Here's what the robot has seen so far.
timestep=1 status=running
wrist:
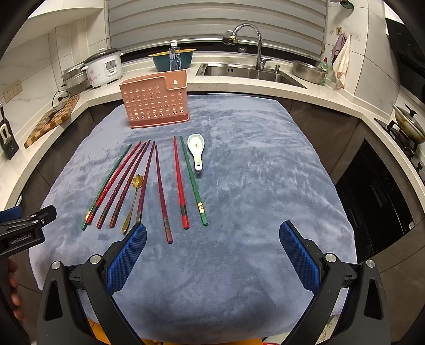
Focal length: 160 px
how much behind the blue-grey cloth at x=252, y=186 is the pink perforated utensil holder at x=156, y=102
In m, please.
0.100 m
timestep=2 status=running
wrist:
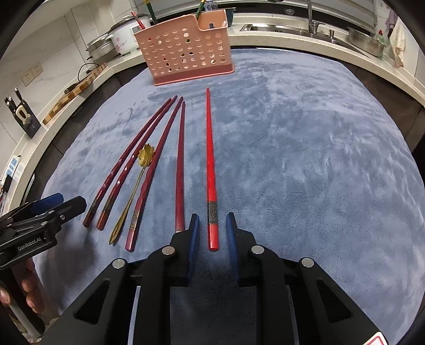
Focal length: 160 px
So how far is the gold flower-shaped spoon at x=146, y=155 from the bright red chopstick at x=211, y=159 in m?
0.076 m
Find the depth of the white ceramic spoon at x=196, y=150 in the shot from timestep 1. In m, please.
0.342 m
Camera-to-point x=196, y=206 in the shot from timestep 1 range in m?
0.262 m
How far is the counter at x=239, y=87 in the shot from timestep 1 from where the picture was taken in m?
0.593 m
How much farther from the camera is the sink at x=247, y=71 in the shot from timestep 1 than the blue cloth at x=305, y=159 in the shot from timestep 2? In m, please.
0.791 m
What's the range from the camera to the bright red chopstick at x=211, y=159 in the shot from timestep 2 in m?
0.162 m
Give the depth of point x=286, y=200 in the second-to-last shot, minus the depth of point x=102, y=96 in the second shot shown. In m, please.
-0.262 m
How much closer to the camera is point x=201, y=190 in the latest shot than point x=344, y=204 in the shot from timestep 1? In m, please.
0.710 m
